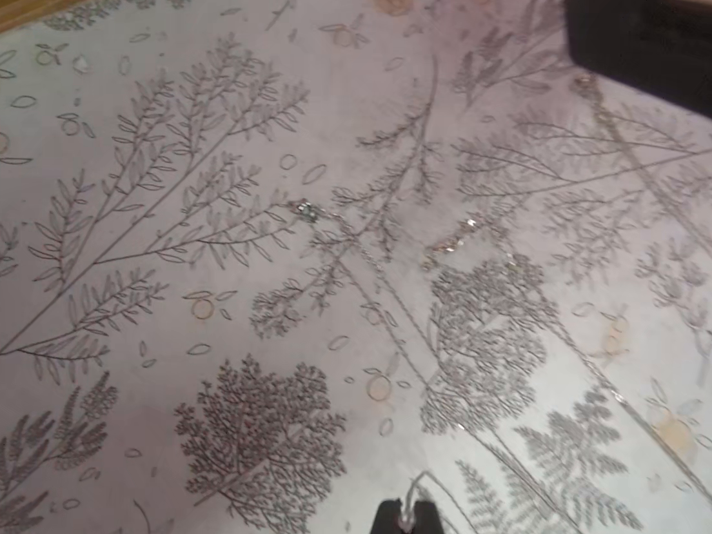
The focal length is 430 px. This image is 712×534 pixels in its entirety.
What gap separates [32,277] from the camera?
0.173 metres

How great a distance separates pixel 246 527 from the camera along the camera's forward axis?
0.159m

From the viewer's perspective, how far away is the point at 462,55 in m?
0.177

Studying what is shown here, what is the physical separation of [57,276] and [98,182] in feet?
0.113

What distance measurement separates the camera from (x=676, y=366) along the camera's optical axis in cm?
15.7

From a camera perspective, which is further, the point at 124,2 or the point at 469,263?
the point at 124,2

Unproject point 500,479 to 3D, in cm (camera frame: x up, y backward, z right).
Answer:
(-7.5, -15.6, 5.5)

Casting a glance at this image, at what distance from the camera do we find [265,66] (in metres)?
0.179

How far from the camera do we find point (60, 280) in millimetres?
172

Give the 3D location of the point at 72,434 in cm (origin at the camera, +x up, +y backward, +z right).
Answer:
(-5.4, -16.6, -9.6)

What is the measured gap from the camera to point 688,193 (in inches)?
6.53

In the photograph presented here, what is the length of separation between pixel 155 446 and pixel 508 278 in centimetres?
14.0

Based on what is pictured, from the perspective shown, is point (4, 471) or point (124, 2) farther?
point (124, 2)

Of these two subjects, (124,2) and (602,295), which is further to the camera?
(124,2)

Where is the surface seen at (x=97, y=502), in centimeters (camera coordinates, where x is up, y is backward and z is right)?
(-7.6, -16.3, -8.7)

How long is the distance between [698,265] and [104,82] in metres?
0.249

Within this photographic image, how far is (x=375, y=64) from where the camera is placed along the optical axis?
17.7cm

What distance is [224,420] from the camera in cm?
16.4

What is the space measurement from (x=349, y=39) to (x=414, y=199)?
0.068 metres

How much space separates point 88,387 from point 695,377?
0.756 feet

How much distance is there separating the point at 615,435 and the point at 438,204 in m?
0.110
